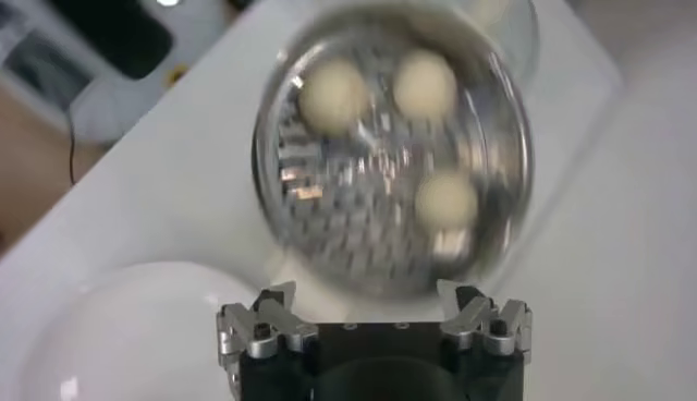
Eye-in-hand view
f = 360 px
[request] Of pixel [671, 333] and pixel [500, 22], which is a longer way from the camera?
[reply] Pixel [671, 333].
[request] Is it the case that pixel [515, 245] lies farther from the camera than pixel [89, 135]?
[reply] No.
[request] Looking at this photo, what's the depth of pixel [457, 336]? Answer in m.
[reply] 0.146 m.
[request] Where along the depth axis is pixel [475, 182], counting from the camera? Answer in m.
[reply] 0.448 m.
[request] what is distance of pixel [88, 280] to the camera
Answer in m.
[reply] 0.449 m.
